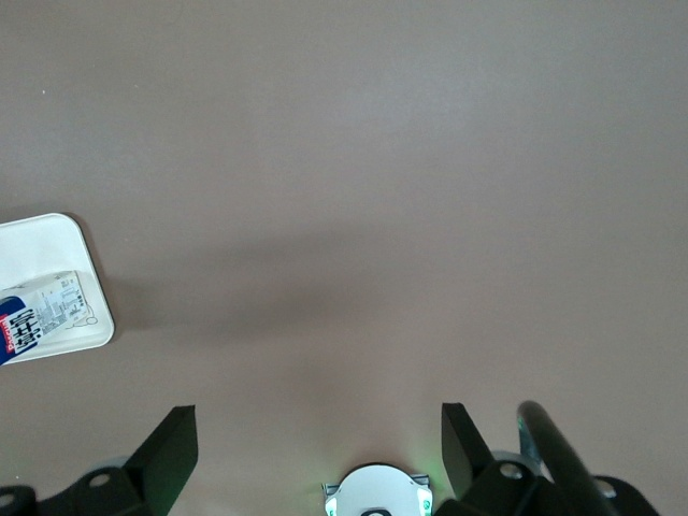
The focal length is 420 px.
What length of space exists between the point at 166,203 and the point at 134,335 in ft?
0.74

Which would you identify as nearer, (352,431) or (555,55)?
(555,55)

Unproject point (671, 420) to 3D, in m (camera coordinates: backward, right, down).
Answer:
(-0.683, 0.538, 0.267)

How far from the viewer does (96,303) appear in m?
0.65

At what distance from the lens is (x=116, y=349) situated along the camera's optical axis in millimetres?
677

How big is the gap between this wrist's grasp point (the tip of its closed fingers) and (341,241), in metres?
0.47

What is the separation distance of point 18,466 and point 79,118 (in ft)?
2.04

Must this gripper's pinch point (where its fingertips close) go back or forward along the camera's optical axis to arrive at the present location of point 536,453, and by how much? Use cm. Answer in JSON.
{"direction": "back", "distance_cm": 2.7}

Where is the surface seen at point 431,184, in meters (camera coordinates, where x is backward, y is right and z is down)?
(-0.601, 0.123, -0.109)

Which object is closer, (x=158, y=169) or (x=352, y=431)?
(x=158, y=169)

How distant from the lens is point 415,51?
55.9 centimetres

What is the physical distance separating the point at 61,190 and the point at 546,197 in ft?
2.35

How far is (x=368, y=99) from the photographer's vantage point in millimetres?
576

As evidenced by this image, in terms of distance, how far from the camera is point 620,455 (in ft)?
2.30

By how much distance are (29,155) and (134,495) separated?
0.69 metres

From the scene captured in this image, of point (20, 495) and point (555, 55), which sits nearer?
point (20, 495)

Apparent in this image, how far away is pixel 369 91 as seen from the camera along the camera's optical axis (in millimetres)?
573

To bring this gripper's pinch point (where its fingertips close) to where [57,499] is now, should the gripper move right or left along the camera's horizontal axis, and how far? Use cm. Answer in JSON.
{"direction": "left", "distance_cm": 6.2}

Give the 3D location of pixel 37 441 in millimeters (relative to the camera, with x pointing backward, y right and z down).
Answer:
(-725, -544, 319)

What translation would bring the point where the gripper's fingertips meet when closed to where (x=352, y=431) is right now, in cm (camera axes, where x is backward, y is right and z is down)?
(-54.0, 2.0, 23.2)

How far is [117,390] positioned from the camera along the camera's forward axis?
696 mm

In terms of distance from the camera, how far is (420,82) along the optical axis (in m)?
0.57

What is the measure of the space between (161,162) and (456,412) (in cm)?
58.9

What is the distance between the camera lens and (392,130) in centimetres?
58.5

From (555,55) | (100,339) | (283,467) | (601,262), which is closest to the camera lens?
(555,55)

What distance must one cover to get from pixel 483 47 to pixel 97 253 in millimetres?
637

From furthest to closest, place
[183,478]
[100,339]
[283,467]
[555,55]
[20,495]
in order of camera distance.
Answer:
1. [283,467]
2. [100,339]
3. [555,55]
4. [183,478]
5. [20,495]
